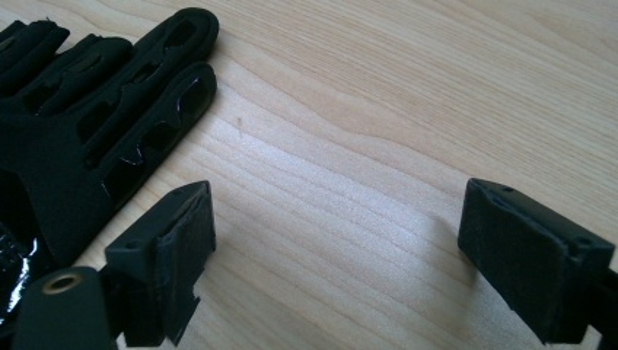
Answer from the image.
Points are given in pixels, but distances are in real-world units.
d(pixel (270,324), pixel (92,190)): 7 centimeters.
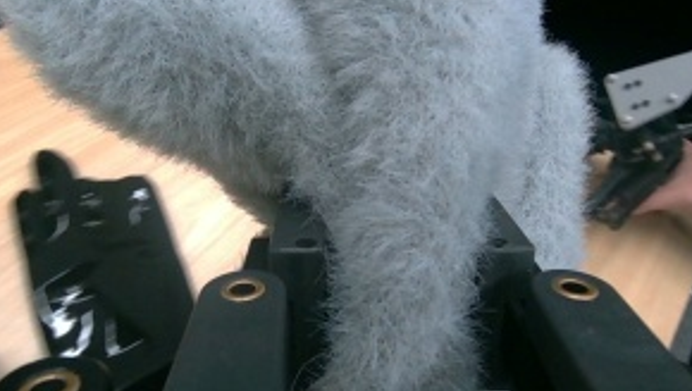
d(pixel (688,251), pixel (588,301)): 53 centimeters.
